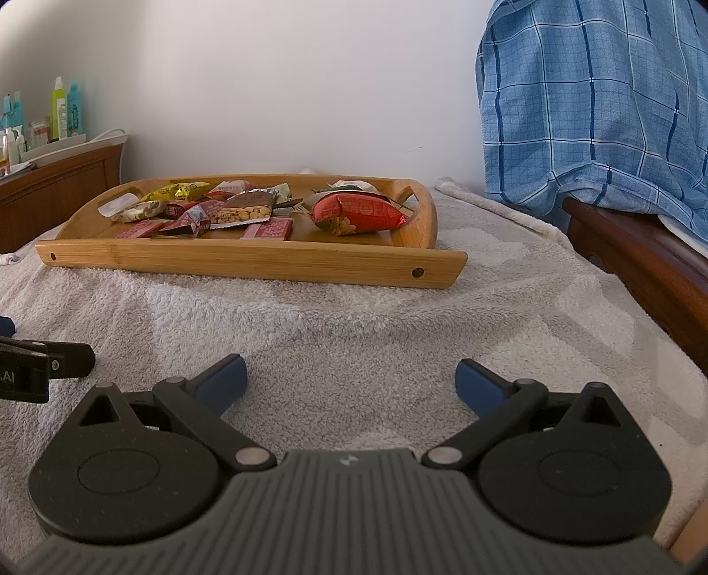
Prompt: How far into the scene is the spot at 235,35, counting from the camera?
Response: about 522 mm

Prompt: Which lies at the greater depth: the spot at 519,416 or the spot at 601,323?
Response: the spot at 601,323

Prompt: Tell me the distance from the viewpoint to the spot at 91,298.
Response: about 188 mm

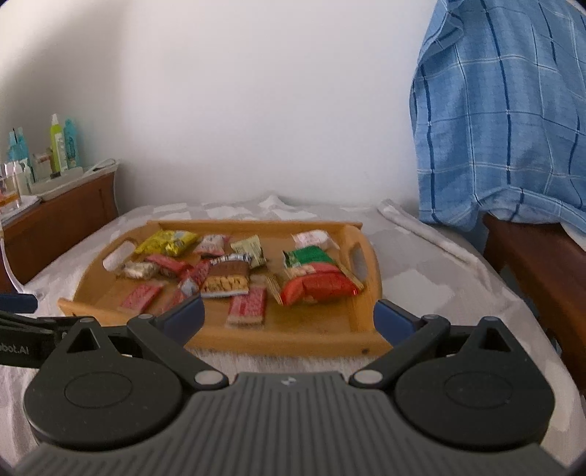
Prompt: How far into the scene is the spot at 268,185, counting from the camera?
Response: about 668 mm

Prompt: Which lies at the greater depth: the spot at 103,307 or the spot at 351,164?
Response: the spot at 351,164

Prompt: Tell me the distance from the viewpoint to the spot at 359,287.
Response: about 266 mm

